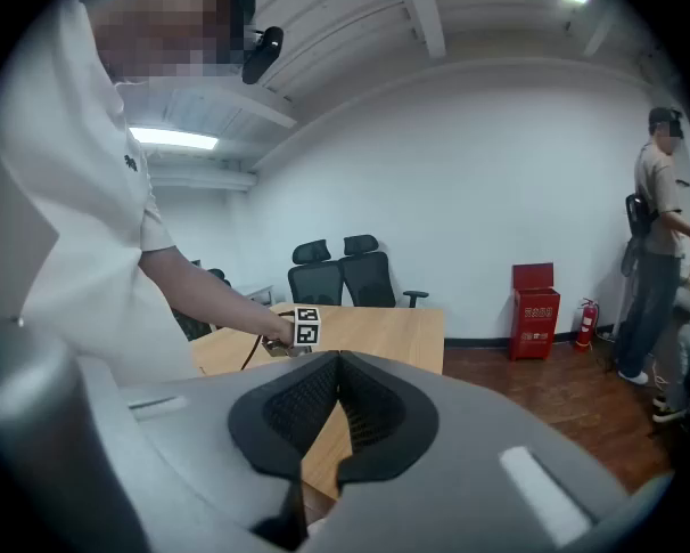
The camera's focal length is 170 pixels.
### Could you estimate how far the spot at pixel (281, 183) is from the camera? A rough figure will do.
1.60 meters

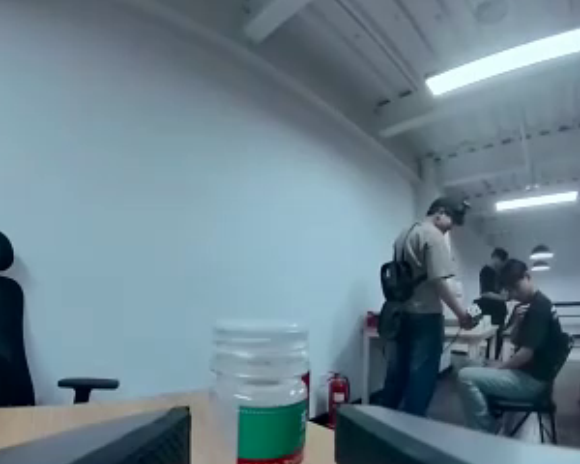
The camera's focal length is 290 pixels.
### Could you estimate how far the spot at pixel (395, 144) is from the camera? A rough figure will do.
2.79 meters

